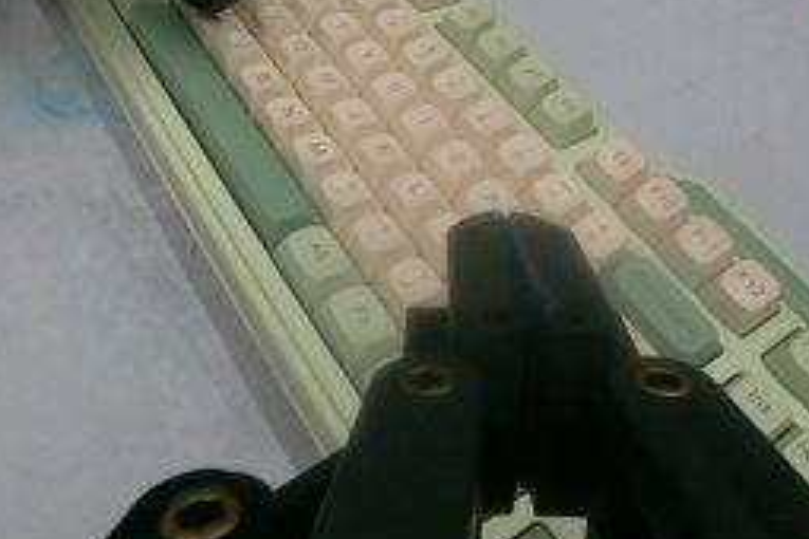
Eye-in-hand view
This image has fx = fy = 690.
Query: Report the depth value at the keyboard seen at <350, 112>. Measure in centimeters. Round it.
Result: 23 centimetres
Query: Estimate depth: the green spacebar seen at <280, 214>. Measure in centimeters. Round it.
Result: 20 centimetres
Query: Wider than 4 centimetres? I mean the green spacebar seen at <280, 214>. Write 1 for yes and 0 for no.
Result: 0
